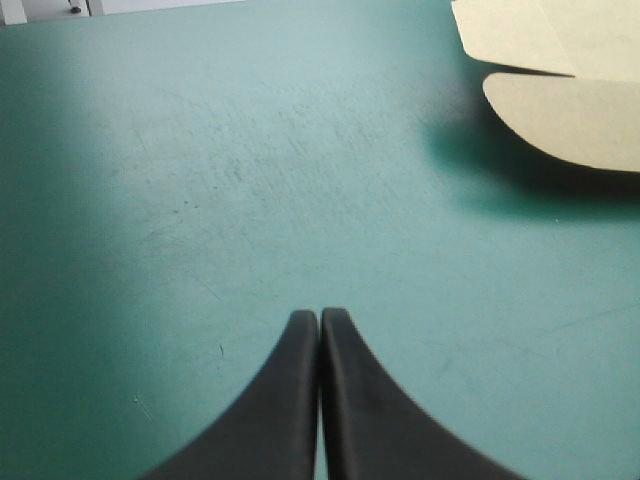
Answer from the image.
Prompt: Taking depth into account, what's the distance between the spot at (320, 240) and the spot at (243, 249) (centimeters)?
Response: 6.1 centimeters

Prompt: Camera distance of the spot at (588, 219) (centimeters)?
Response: Maybe 42.4 centimeters.

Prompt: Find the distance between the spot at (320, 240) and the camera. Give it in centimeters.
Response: 39.1 centimeters or so.

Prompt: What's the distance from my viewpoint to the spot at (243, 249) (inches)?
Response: That's 15.0 inches.

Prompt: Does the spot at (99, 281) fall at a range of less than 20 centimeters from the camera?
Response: no

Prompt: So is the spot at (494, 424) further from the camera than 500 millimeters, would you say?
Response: no

